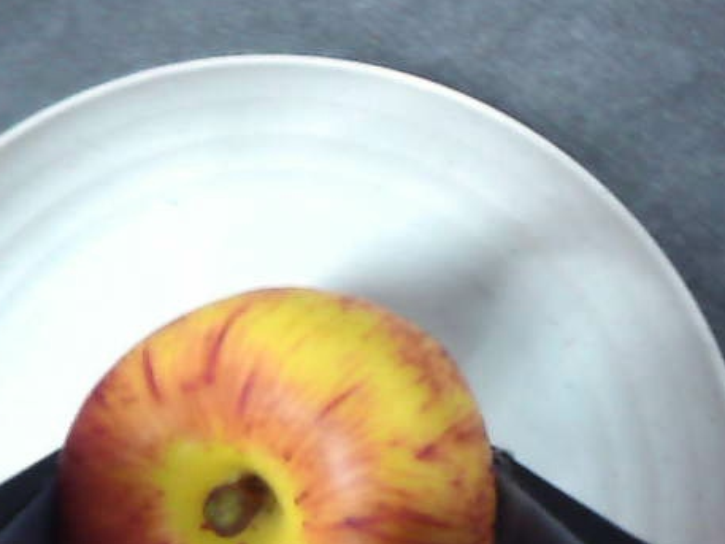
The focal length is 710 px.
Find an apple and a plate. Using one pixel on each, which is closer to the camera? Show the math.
Apple: pixel (276, 479), depth ≈ 9.5 cm
Plate: pixel (181, 186), depth ≈ 17.7 cm
Compare the depths: 9.5 < 17.7
Closer: apple
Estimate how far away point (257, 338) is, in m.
0.099
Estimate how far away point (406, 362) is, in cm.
9.9
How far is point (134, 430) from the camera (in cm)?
9.9
